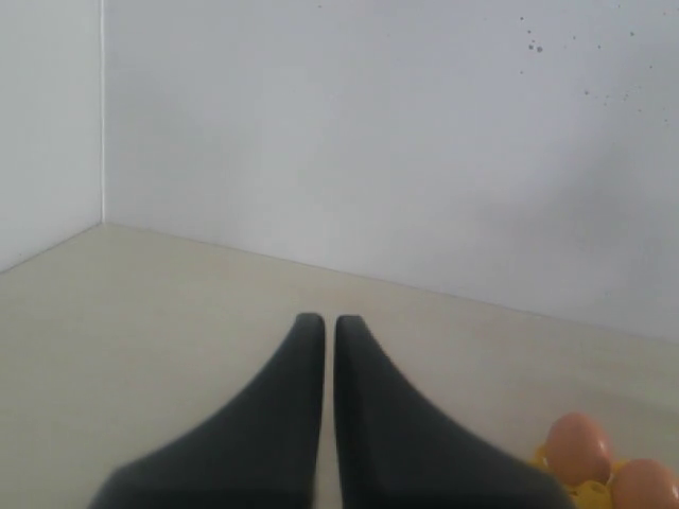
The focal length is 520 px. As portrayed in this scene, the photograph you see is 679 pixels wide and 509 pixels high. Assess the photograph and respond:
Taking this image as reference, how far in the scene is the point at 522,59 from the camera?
22.87 inches

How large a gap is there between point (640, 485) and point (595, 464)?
3.4 centimetres

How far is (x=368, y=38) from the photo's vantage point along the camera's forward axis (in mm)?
611

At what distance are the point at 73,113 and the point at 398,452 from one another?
719 mm

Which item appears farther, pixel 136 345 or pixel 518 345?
pixel 518 345

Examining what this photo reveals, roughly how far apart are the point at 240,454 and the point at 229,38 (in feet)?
2.148

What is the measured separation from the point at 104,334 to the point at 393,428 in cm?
50.9

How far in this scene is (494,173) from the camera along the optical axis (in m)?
0.634

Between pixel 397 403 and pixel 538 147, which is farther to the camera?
pixel 538 147

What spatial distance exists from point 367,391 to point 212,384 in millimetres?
413

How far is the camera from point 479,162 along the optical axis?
2.076ft

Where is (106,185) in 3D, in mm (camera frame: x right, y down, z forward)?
(-335, -67, 764)

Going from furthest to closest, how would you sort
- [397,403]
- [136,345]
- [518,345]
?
[518,345] → [136,345] → [397,403]

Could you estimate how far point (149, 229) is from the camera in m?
0.771

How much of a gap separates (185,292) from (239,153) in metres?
0.200

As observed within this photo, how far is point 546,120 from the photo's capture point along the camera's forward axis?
59.8 cm

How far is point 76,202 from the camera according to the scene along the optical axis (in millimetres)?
715

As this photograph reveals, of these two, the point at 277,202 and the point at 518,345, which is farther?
the point at 277,202

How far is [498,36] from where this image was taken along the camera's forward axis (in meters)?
0.578

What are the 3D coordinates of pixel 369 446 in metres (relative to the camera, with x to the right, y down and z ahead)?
(0.004, 0.026, 0.064)

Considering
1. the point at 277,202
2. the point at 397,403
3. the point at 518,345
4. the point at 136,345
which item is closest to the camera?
the point at 397,403

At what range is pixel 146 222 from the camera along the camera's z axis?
76.9 centimetres

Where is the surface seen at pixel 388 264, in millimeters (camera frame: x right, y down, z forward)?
(70, 46, 708)
